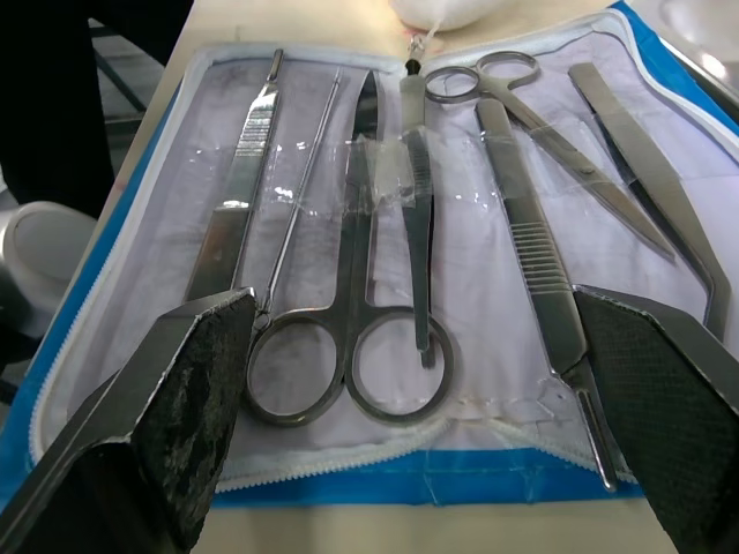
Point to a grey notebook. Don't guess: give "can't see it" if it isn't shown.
can't see it
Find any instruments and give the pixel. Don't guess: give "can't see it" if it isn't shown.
(355, 266)
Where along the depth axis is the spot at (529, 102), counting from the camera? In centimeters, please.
That's 14.6 cm.
